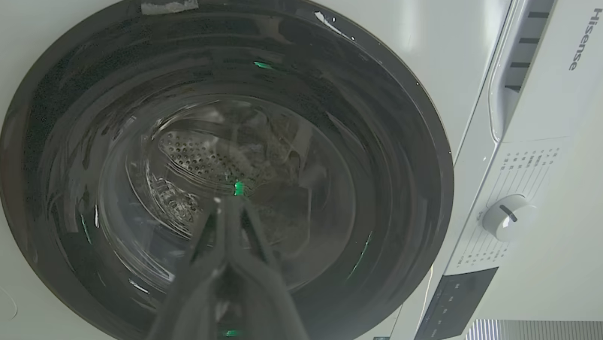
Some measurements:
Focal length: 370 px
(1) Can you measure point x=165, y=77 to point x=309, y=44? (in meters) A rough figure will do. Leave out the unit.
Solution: 0.14
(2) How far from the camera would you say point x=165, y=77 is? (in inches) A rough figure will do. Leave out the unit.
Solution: 13
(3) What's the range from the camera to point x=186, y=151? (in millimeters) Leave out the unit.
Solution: 451
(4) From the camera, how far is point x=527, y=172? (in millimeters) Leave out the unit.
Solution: 481
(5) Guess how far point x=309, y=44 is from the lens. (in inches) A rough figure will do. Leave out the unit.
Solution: 13
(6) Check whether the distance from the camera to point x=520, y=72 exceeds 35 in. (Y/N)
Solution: N
